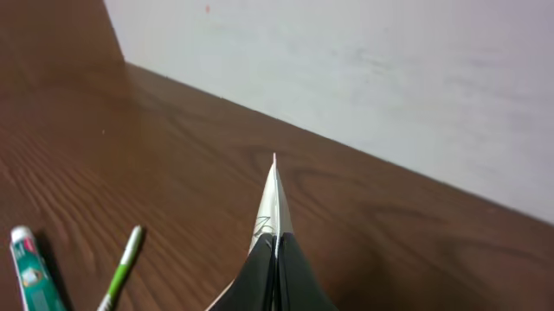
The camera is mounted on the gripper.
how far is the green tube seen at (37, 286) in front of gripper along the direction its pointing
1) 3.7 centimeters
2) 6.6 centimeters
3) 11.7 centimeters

3) 11.7 centimeters

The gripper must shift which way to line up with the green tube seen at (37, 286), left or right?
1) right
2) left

2) left

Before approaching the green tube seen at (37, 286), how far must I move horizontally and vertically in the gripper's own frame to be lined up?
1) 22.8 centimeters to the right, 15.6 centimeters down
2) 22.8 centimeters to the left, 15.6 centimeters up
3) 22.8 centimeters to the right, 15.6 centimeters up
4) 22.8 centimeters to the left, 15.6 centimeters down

4) 22.8 centimeters to the left, 15.6 centimeters down

